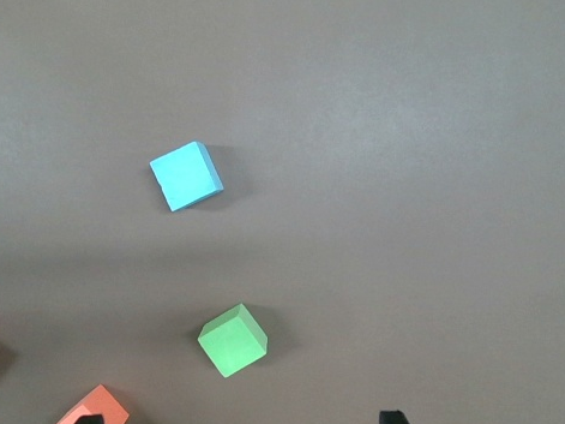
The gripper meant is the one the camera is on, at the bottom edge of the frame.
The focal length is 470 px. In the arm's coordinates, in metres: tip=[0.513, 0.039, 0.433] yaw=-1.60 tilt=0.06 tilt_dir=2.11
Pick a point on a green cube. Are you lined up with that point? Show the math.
Green cube: at (233, 340)
Going straight down, the gripper lands at: (279, 246)
Error right in the picture ≈ -0.055 m
Error up in the picture ≈ -0.106 m
Picture right, in the arm's axes = (cos(yaw), sin(yaw)) = (cos(-1.60), sin(-1.60)) = (-0.029, -1.000)
Picture up, in the arm's axes = (-sin(yaw), cos(yaw)) = (1.000, -0.029)
Move = error right × picture right + error up × picture up = -0.055 × (-0.029, -1.000) + (-0.106) × (1.000, -0.029) = (-0.104, 0.058) m
Target = tip + move = (0.513, 0.039) + (-0.104, 0.058) = (0.409, 0.097) m
Length of the move = √((-0.104)² + 0.058²) = 0.119 m
Lined up (within 0.02 m)? 0.119 ≥ 0.02, so no
